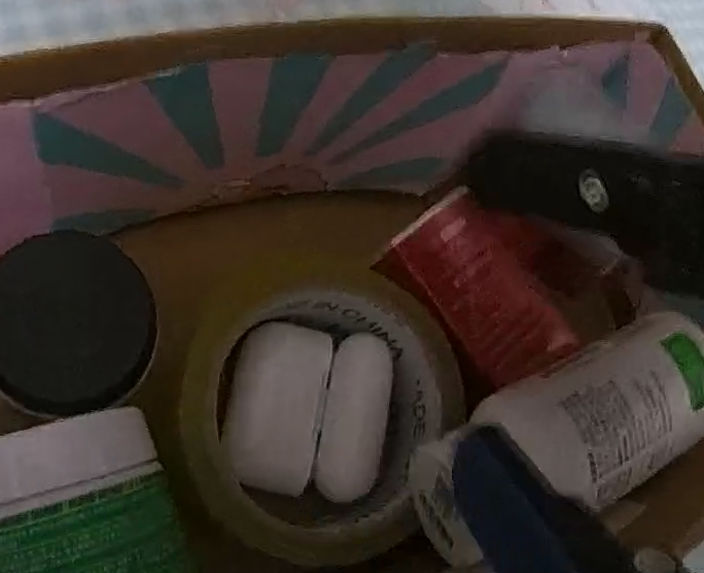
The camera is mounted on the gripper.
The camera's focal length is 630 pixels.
What's the camera-distance offset of the black-capped jar located at 65,325 beyond the green-labelled jar located at 65,531, in cm?
=> 3.3cm
distance camera the surface at 379,92
Give it in cm.
=> 19.4cm
10cm — is the white bottle located at 600,408 closer than that to the camera?
=> No
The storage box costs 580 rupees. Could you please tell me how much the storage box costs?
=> The storage box costs 580 rupees.
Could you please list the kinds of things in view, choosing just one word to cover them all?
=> Items
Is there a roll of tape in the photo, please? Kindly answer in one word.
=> Yes
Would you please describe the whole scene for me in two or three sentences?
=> An open box holds an assortment of small items, including a roll of tape with a white case resting inside it, a red item and some containers with white or black tops. The inner wall of the box is decorated with a pink and teal ray pattern. The picture is rather dim, and a pale checked surface shows beyond the box.
How far does the surface at 74,210 sit from the green-labelled jar located at 65,531, in cm?
=> 10.4cm
